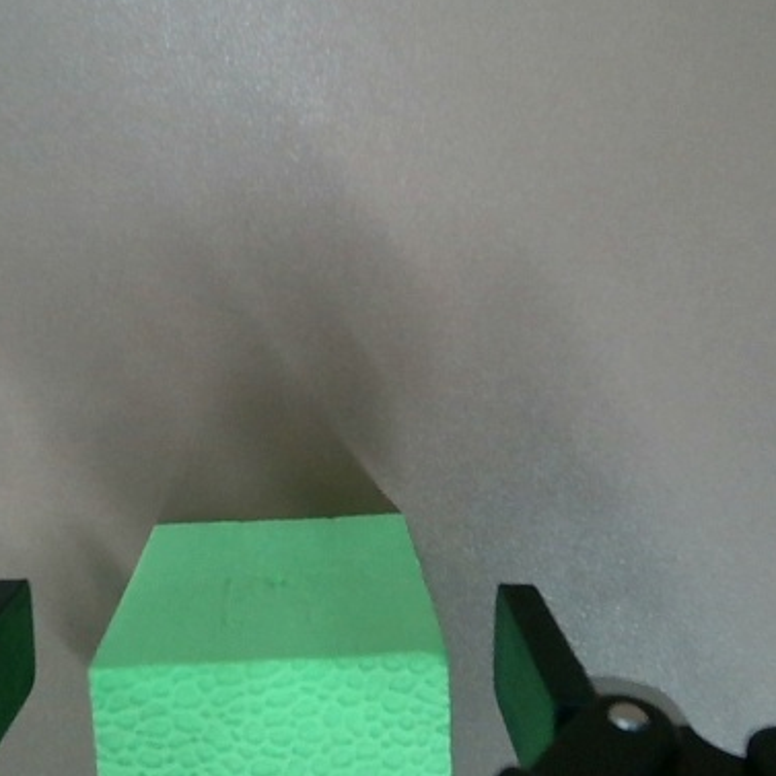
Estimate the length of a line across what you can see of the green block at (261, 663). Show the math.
Physical span: about 5.8 cm
Endpoints: (93, 663), (445, 663)
Apparent span = 445 - 93 = 352 px
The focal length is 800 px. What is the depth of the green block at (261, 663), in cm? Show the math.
Depth = focal length * physical span / apparent span = 800 * 5.8 / 352 = 13.2 cm
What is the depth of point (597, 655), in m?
0.198
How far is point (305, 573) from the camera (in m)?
0.161
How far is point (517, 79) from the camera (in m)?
0.176
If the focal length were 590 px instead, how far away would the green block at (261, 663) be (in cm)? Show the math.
Depth = focal length * physical span / apparent span = 590 * 5.8 / 352 = 9.7 cm
